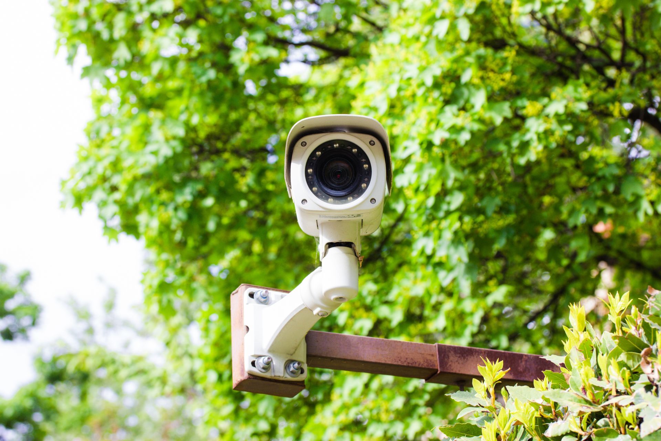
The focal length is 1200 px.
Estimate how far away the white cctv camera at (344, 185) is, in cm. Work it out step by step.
Edges: (322, 115), (322, 258)
Real span ≈ 13.7 cm
Apparent span = 258 - 115 = 143 px
Depth = focal length * real span / apparent span = 1200 * 13.7 / 143 = 115.0 cm
